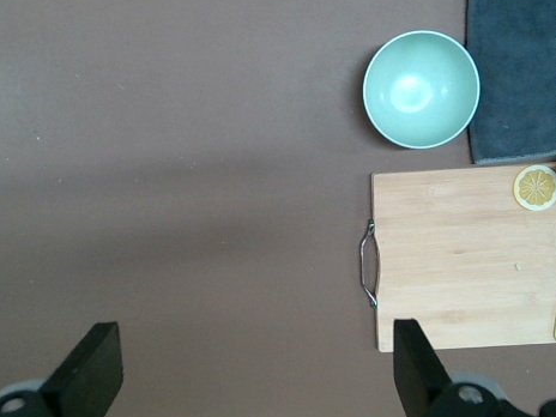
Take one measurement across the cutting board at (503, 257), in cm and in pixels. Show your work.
Physical size ≈ 23.4 cm
Edge pixels: (498, 167), (508, 344)
Size in the image = √((508 - 498)² + (344 - 167)²) = 177 px
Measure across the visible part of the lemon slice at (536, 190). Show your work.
Physical size ≈ 5.8 cm
Edge pixels: (536, 164), (536, 210)
Size in the image = 210 - 164 = 46 px
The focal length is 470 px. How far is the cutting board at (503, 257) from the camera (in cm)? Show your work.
Distance from the camera = focal length · physical size / size in the image = 470 · 23.4 / 177 = 62.1 cm
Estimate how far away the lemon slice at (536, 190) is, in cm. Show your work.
Distance from the camera = focal length · physical size / size in the image = 470 · 5.8 / 46 = 59.3 cm
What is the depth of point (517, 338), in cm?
60.1
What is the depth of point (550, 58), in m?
0.570
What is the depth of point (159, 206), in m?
0.594
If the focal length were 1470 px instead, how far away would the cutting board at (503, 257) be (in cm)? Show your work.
Distance from the camera = focal length · physical size / size in the image = 1470 · 23.4 / 177 = 194.3 cm
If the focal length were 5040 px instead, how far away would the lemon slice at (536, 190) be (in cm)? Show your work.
Distance from the camera = focal length · physical size / size in the image = 5040 · 5.8 / 46 = 635.5 cm
